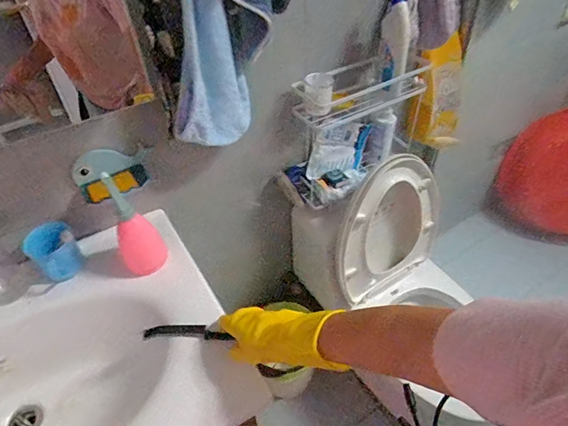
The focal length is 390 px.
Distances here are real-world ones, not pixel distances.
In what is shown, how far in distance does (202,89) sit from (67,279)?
448mm

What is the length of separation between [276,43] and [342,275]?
0.615 meters

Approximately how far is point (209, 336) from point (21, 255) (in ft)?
1.332

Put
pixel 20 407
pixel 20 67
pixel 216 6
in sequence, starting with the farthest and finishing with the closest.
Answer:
1. pixel 20 67
2. pixel 20 407
3. pixel 216 6

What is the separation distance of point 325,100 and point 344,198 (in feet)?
0.928

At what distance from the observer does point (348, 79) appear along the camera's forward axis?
3.234ft

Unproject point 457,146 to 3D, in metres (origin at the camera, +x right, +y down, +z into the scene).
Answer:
(0.587, -0.226, 1.335)

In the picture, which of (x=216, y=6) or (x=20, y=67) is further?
(x=20, y=67)

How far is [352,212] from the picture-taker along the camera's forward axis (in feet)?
3.538

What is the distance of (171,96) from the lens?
2.293 feet

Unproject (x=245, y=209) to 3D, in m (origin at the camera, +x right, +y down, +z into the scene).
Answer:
(-0.112, -0.011, 1.160)

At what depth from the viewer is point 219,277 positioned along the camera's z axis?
1310 millimetres

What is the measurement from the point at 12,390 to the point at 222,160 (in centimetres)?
66.3

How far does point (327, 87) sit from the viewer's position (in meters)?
0.883

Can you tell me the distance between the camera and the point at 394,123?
109.8 cm

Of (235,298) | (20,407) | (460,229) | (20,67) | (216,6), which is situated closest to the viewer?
(216,6)

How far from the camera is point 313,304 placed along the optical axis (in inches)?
52.49

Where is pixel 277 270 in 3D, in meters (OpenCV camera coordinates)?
(-0.020, 0.187, 1.289)

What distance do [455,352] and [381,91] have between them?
0.730 meters

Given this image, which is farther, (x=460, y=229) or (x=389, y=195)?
(x=460, y=229)

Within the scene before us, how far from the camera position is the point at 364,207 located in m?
1.089

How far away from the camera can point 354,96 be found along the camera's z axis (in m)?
0.890

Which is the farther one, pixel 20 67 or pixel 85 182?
pixel 20 67
